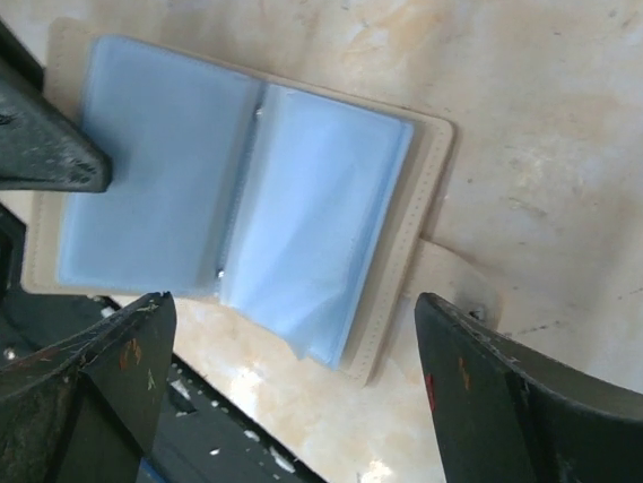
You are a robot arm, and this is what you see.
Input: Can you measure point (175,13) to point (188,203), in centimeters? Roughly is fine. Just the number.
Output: 10
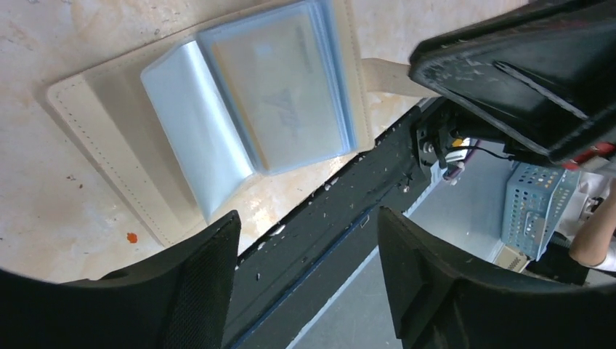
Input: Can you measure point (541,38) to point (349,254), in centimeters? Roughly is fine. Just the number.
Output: 25
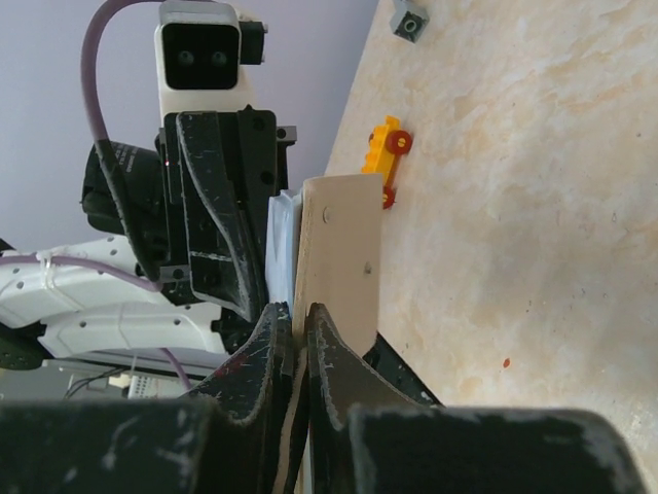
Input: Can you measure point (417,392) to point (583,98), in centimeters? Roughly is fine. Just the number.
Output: 26
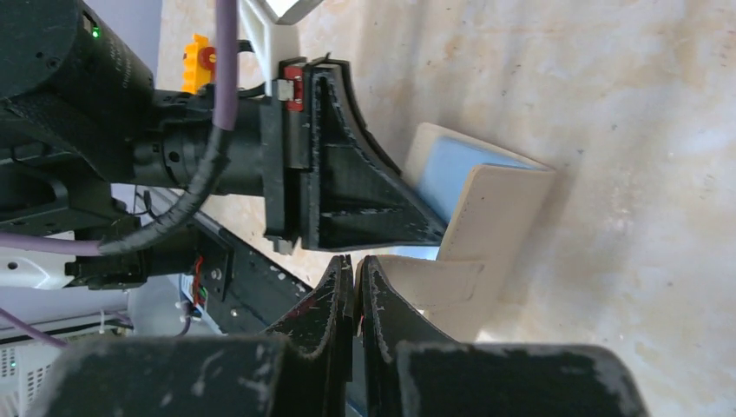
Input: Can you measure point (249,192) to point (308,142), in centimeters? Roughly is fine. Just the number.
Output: 5
